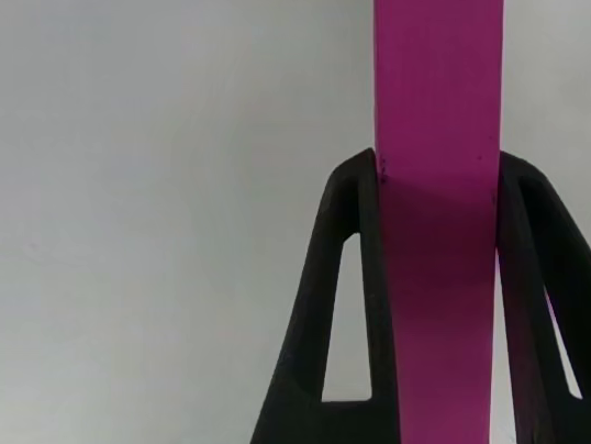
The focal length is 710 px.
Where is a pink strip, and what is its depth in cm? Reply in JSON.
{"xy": [438, 13], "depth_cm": 11.3}
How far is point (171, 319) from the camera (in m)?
0.222
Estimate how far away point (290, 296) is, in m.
0.221
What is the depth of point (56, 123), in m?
0.223
